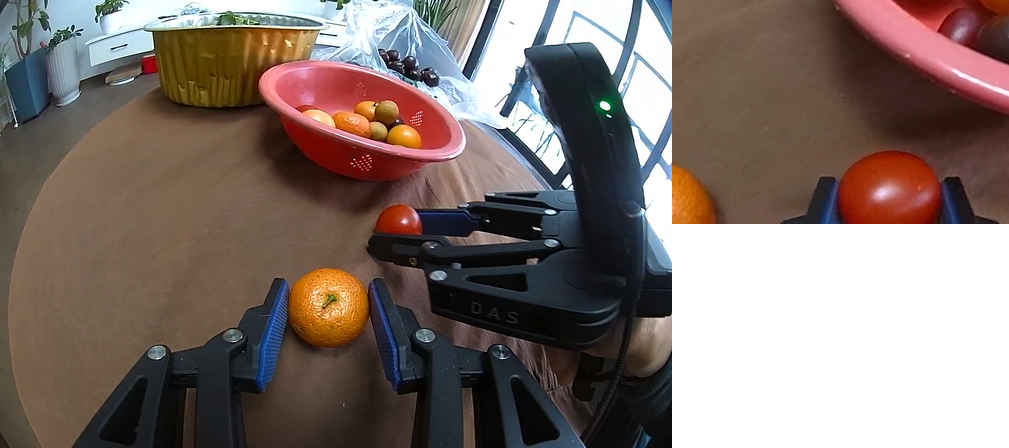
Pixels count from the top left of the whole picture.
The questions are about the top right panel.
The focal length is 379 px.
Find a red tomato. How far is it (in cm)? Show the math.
Pixel: (890, 199)
Edges: (844, 223), (936, 175)
Size in the image = sqrt((936 - 844)^2 + (223 - 175)^2) = 104 px
Real size: about 3.1 cm
Distance = focal length * real size / size in the image = 379 * 3.1 / 104 = 11.3 cm
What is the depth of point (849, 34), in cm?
17.1
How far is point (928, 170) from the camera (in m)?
0.11
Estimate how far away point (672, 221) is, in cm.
9.7
